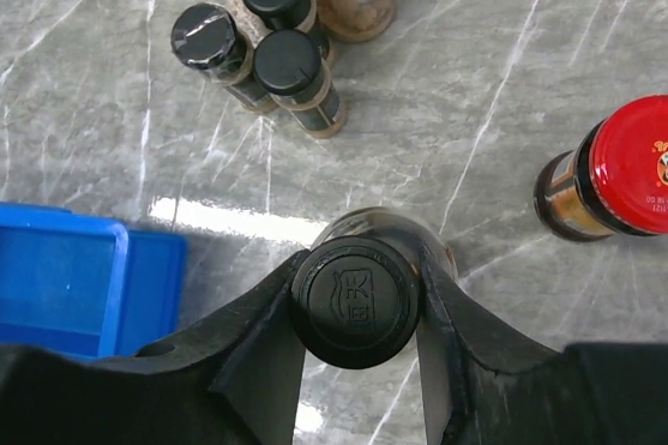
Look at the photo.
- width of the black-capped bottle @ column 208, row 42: 35 millimeters
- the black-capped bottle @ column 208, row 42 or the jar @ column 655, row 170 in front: the jar
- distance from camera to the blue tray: 374 millimeters
